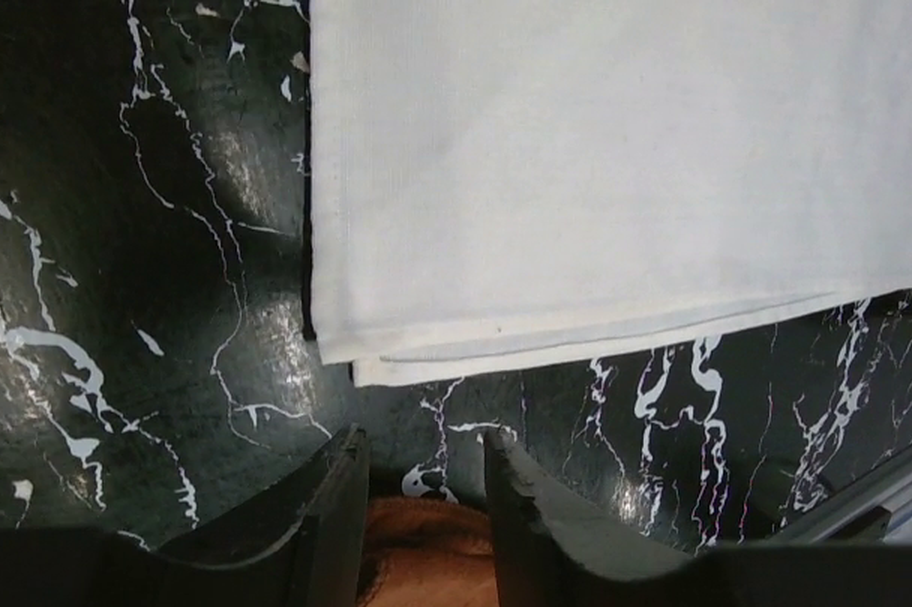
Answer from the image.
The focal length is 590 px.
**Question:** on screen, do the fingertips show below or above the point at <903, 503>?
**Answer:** above

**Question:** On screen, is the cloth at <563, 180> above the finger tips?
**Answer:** yes

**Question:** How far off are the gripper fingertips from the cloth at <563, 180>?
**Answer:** approximately 0.124 m

